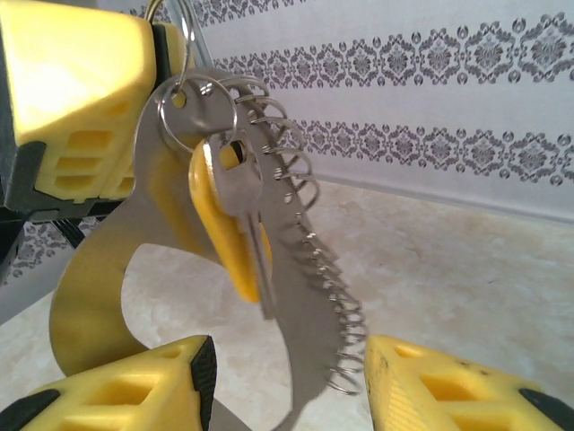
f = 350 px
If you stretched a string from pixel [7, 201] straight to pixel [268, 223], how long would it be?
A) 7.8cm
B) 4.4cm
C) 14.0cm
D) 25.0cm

A

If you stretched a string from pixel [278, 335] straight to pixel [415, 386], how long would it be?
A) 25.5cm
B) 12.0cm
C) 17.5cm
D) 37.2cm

D

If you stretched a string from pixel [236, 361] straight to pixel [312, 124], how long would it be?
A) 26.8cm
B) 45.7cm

B

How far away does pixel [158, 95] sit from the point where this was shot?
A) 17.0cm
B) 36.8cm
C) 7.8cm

C

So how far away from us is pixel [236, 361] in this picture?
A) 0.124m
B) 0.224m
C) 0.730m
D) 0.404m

D

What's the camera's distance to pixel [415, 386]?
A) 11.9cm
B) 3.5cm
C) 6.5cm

C

